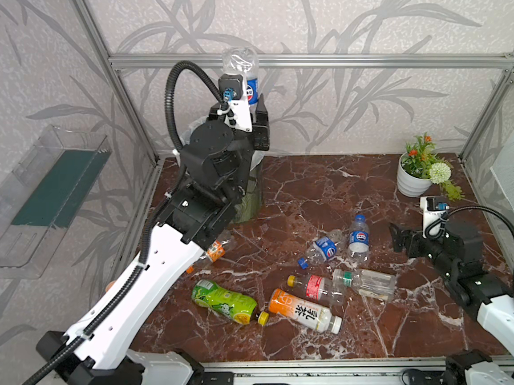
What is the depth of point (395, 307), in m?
0.877
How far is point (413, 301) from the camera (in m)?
0.886
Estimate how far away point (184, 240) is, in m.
0.433
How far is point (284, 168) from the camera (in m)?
1.205
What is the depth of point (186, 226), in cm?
44.3
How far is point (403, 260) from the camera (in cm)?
96.3
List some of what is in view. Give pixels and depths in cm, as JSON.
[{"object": "crushed Pepsi bottle blue cap", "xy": [325, 248], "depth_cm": 94.0}, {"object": "artificial green flower plant", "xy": [421, 158], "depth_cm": 100.9}, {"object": "white flower pot", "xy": [411, 185], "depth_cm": 105.3}]
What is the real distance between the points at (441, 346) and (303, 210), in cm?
53.0
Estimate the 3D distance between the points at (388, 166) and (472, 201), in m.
0.301
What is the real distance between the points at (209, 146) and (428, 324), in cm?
75.1
